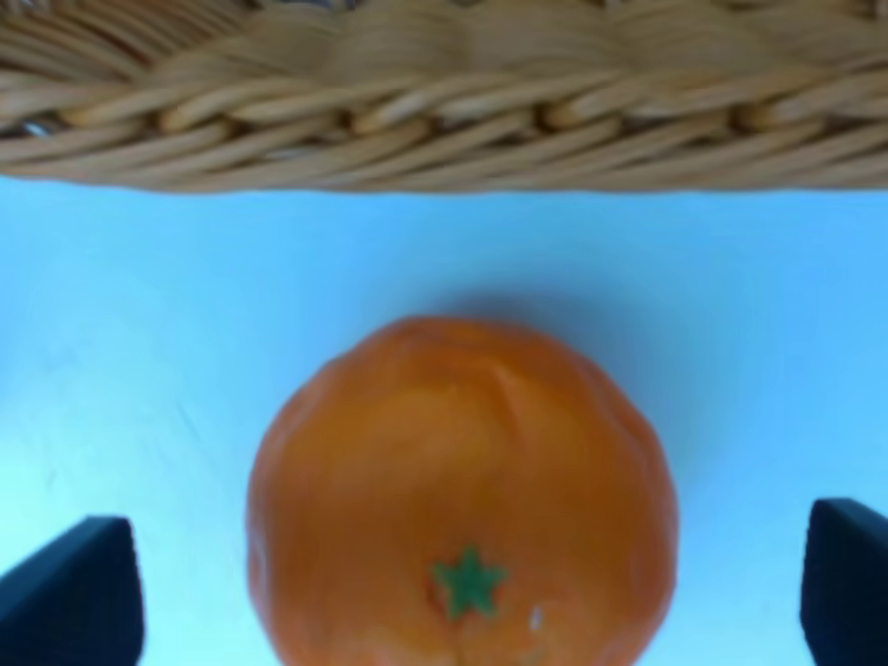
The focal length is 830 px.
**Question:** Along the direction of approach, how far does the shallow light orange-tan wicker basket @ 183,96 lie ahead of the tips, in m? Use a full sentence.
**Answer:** Depth-wise, along the approach, the shallow light orange-tan wicker basket @ 183,96 lies in front of the fingers by 0.011 metres.

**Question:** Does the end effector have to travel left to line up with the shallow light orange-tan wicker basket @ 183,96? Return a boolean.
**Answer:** true

